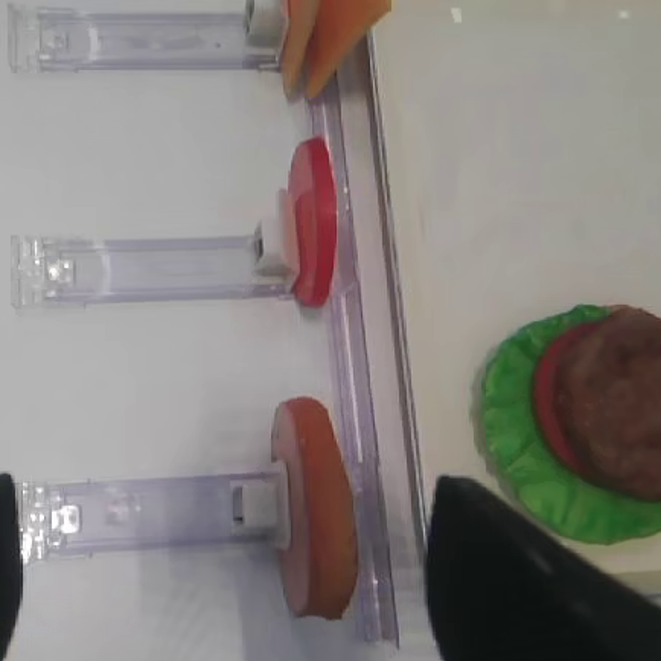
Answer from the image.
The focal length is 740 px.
### Is the tomato slice located at <544, 379> located at the right of the gripper, in this picture? Format: JSON
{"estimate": true}

### fingertips to the tomato slice located at <544, 379>, forward component along the tool axis only? (Unit: cm) Format: JSON
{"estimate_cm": 23.7}

